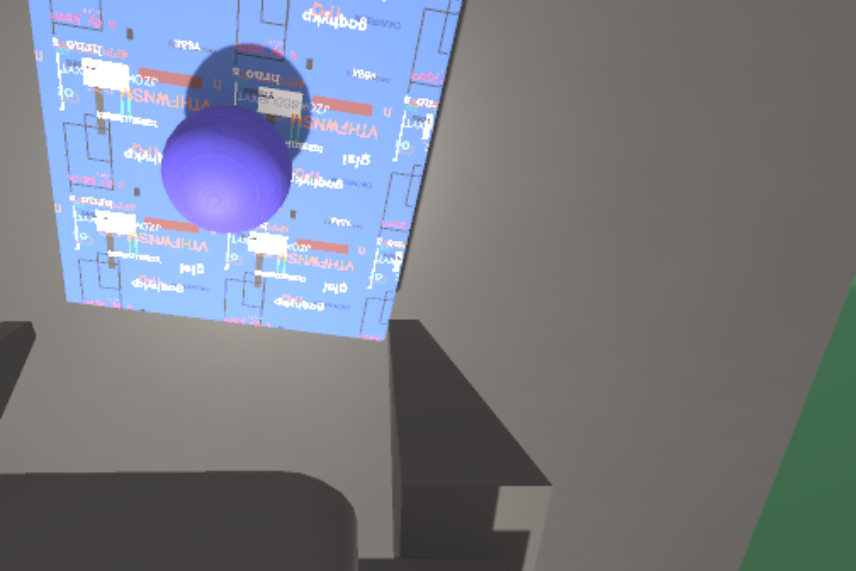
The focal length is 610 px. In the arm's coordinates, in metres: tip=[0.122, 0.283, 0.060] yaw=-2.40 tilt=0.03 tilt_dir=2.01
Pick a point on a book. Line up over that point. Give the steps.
Book: pixel (260, 21)
Spot straight below the gripper: (266, 169)
Offset right in the picture ~ -0.004 m
Offset up in the picture ~ 0.035 m
Picture right, in the arm's axes = (cos(yaw), sin(yaw)) = (cos(-2.40), sin(-2.40)) = (-0.737, -0.675)
Picture up, in the arm's axes = (-sin(yaw), cos(yaw)) = (0.675, -0.737)
Move = offset right * picture right + offset up * picture up = -0.004 * (-0.737, -0.675) + 0.035 * (0.675, -0.737) = (0.027, -0.023) m
Goal = tip + move = (0.122, 0.283) + (0.027, -0.023) = (0.149, 0.260) m
Length of the move = sqrt(0.027**2 + (-0.023)**2) = 0.035 m
Lined up before the move (within 0.02 m)? 0.035 >= 0.02, so no
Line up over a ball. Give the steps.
Ball: pixel (226, 169)
Spot straight below the gripper: (266, 169)
Offset right in the picture ~ -0.010 m
Offset up in the picture ~ 0.002 m
Picture right, in the arm's axes = (cos(yaw), sin(yaw)) = (cos(-2.40), sin(-2.40)) = (-0.737, -0.675)
Picture up, in the arm's axes = (-sin(yaw), cos(yaw)) = (0.675, -0.737)
Move = offset right * picture right + offset up * picture up = -0.010 * (-0.737, -0.675) + 0.002 * (0.675, -0.737) = (0.009, 0.005) m
Goal = tip + move = (0.122, 0.283) + (0.009, 0.005) = (0.131, 0.288) m
Length of the move = sqrt(0.009**2 + 0.005**2) = 0.010 m
Lined up before the move (within 0.02 m)? 0.010 < 0.02, so yes
